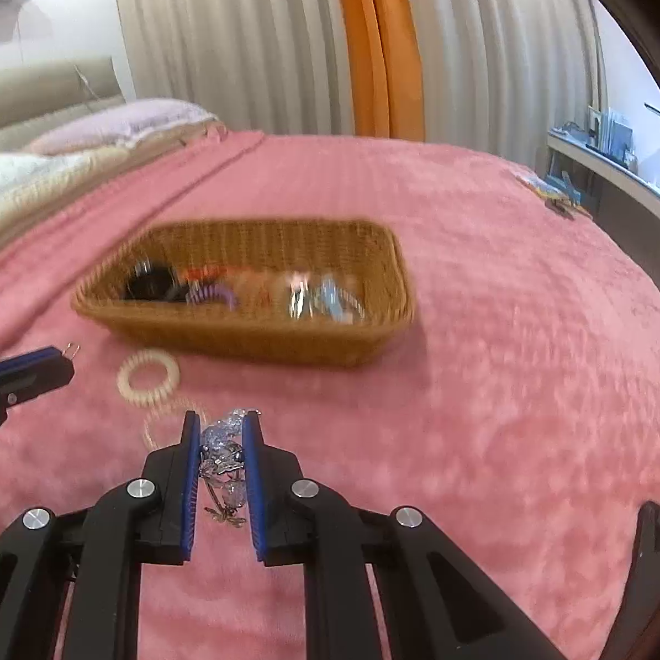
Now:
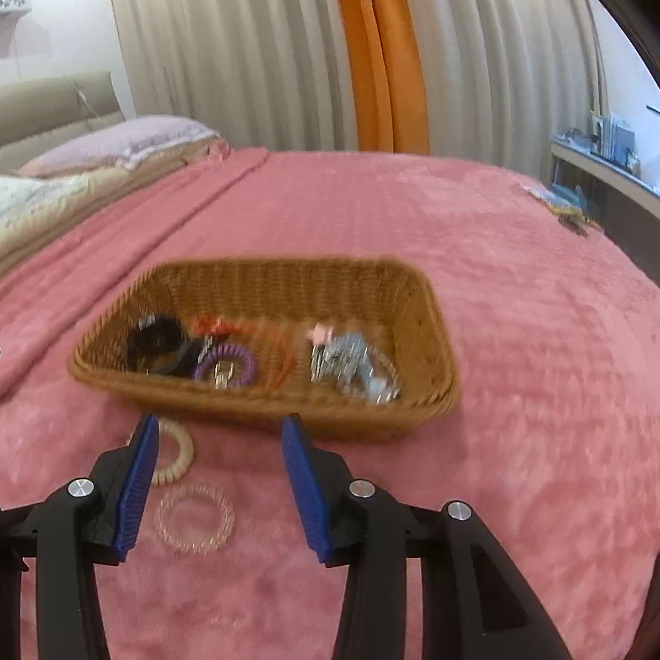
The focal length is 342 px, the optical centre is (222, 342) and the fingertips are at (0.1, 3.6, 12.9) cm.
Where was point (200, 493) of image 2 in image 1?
[183, 408]
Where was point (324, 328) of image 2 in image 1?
[301, 277]
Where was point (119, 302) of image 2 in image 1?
[118, 256]
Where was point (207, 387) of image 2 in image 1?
[192, 312]
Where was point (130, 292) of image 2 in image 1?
[128, 248]
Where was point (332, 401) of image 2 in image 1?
[301, 321]
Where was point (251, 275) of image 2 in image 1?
[237, 233]
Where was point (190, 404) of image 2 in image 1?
[176, 325]
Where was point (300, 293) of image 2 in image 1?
[281, 248]
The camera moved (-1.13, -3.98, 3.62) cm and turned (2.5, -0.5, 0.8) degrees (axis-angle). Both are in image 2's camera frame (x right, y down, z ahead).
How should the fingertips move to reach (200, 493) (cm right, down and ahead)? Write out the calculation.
Same point in image 1: (183, 408)
Lens distortion: too large to triangulate
Depth by eye: about 21.3 cm
Right of the camera: about -1.5 cm
Down from the camera: about 10.1 cm
Offset = (right, down, depth) - fingertips = (-1.5, 10.1, 21.3) - (0.1, 3.6, 12.9) = (-1.6, 6.5, 8.4) cm
Is that point where the fingertips would close? no
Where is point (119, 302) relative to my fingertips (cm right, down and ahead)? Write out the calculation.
Same point in image 1: (118, 256)
Lens distortion: too large to triangulate
Depth by eye: about 32.3 cm
Right of the camera: about -10.1 cm
Down from the camera: about -4.0 cm
Offset = (right, down, depth) - fingertips = (-10.1, -4.0, 32.3) - (0.1, 3.6, 12.9) = (-10.2, -7.6, 19.4) cm
Is that point where the fingertips would close? no
